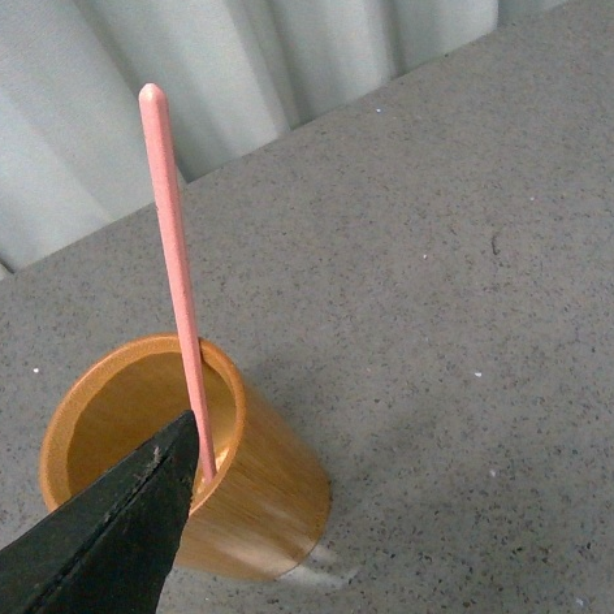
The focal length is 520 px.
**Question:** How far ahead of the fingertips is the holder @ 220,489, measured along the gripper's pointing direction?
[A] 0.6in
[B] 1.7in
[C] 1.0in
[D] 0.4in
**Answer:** B

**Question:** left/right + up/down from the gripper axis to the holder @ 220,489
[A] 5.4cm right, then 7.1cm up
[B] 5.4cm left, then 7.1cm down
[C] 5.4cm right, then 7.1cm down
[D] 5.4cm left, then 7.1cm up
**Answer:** B

